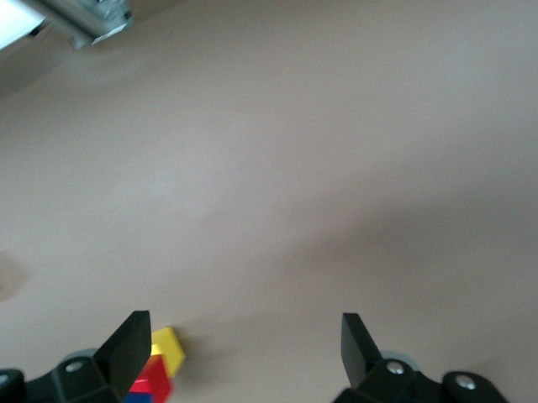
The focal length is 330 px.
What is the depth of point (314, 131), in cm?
40.6
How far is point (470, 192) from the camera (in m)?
0.402
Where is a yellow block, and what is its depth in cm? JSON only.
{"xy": [165, 343], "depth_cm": 41.0}
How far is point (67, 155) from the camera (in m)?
0.427
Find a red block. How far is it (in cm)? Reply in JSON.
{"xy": [152, 381], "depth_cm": 35.2}
